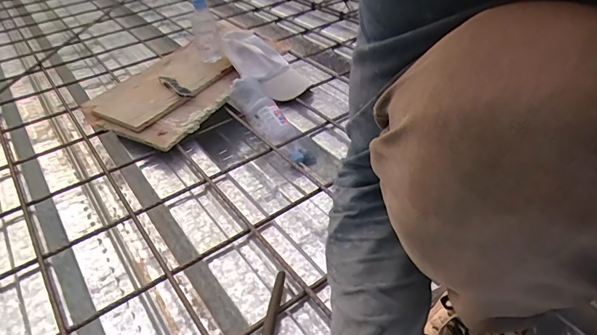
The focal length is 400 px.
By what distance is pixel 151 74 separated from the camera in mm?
1015

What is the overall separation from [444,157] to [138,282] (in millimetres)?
629

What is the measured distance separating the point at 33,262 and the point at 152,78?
0.538m

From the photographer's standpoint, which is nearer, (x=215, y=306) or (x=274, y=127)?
(x=215, y=306)

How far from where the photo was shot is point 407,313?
1.082 ft

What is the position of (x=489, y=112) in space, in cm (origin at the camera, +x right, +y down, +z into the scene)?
(6.8, -2.0, 14.5)

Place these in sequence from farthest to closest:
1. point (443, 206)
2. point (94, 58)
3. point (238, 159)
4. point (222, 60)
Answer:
point (94, 58) > point (222, 60) > point (238, 159) > point (443, 206)

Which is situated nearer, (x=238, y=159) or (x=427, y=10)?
(x=427, y=10)

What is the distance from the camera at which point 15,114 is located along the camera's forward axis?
1095mm

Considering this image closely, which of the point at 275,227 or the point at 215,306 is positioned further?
the point at 275,227

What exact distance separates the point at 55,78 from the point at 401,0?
148.5 cm

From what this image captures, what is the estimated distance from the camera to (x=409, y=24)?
8.54 inches

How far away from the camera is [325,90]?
3.642 feet

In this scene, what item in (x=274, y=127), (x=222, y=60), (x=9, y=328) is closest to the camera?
(x=9, y=328)

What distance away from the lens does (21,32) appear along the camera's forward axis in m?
1.706

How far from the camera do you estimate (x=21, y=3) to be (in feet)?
7.009

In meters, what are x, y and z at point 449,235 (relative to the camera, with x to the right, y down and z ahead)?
(0.063, 0.029, 0.169)

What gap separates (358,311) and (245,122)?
27.06 inches

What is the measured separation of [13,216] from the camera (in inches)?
28.40

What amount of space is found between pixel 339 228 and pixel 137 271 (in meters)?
0.465

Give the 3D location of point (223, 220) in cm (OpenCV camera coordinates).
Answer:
(-13.2, 9.3, 69.5)

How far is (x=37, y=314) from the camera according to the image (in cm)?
55.9

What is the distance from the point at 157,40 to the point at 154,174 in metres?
0.815
